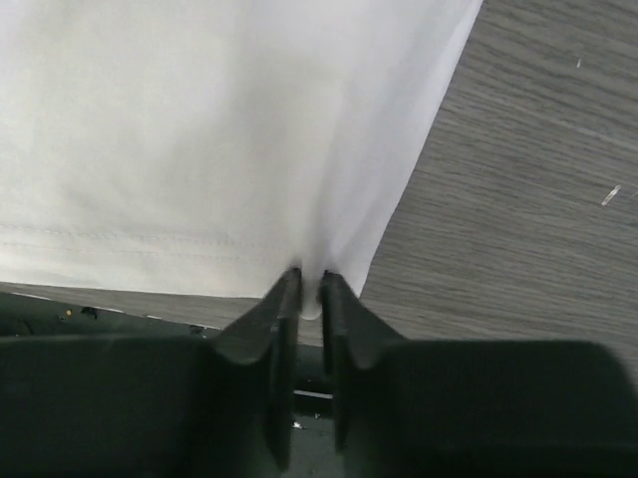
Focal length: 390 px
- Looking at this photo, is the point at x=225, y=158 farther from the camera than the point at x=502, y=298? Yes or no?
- No.
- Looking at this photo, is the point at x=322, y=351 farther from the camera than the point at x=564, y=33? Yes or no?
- Yes.
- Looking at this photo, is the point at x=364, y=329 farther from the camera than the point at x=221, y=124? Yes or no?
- No.
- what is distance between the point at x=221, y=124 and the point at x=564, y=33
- 113 mm.
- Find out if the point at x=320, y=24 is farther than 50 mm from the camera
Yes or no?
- Yes.
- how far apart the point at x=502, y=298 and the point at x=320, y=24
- 130 mm.
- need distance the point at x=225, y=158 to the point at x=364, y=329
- 72 mm.
